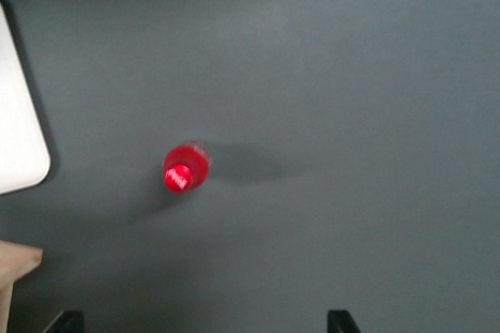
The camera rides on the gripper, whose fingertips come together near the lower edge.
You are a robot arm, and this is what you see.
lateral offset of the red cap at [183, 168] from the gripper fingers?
0.035 m left.
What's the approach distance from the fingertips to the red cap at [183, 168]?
0.262 m.
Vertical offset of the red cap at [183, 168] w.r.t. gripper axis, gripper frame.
0.028 m up.
